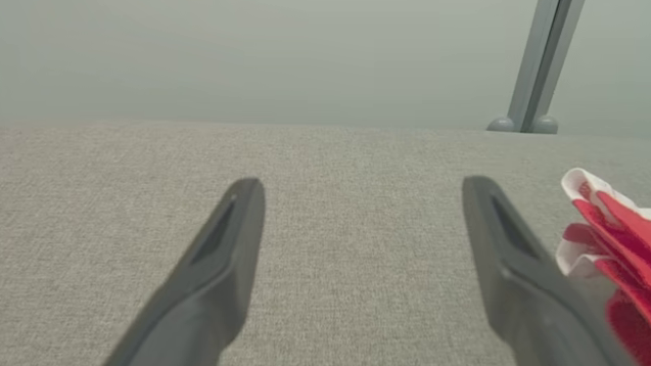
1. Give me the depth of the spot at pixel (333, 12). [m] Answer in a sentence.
In this image, the depth of the spot at pixel (333, 12) is roughly 0.625m.
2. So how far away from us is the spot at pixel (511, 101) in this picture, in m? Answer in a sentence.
The z-distance from the camera to the spot at pixel (511, 101) is 0.704m.
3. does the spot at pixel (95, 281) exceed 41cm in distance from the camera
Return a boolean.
false
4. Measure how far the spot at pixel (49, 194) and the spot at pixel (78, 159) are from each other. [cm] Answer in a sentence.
Between the spot at pixel (49, 194) and the spot at pixel (78, 159), the distance is 4.3cm.
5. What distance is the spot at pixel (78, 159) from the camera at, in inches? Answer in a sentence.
The spot at pixel (78, 159) has a depth from the camera of 13.7in.
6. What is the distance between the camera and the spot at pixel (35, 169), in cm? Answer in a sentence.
Seen from the camera, the spot at pixel (35, 169) lies at a depth of 33.9cm.
